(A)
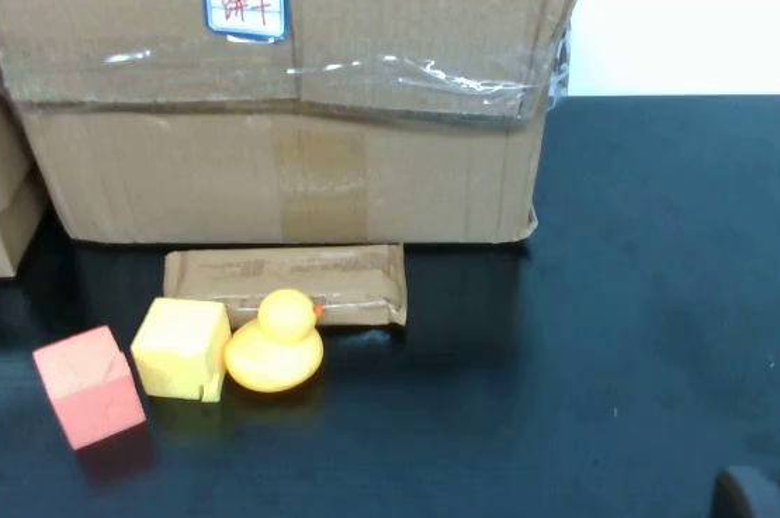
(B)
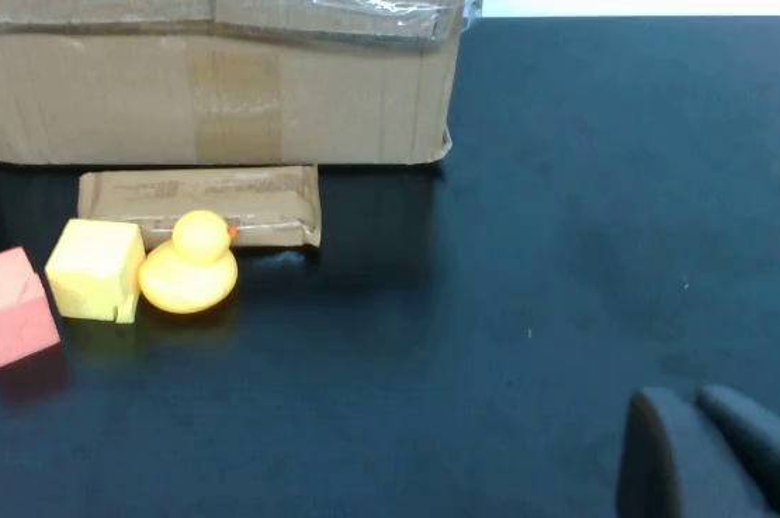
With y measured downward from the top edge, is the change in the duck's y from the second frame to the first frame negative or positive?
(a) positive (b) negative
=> a
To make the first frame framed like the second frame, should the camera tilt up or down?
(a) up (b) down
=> b
